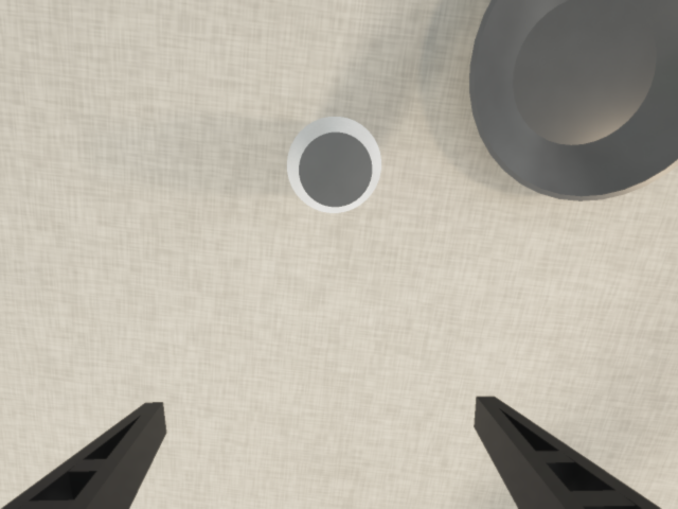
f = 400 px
(1) whats the distance to the plate seen at (602, 88) from the gripper fingers
[A] 267 millimeters
[B] 164 millimeters
Solution: A
(2) Which direction, left or right, aligns the end effector with the spot at (195, 274)?
[A] left
[B] right
Solution: A
(3) Align with the spot at (426, 103): left or right?
[A] right
[B] left
Solution: A
(4) how far ahead along the gripper direction is the bottle seen at (334, 164)
[A] 67 millimeters
[B] 105 millimeters
[C] 43 millimeters
[D] 28 millimeters
Solution: A
(5) The spot at (195, 274): how far in front of the fingers, along the direction the hand points?
[A] 1208 millimeters
[B] 344 millimeters
[C] 644 millimeters
[D] 183 millimeters
Solution: D
(6) aligned with the bottle seen at (334, 164) within 29 millimeters?
[A] Yes
[B] No
Solution: B
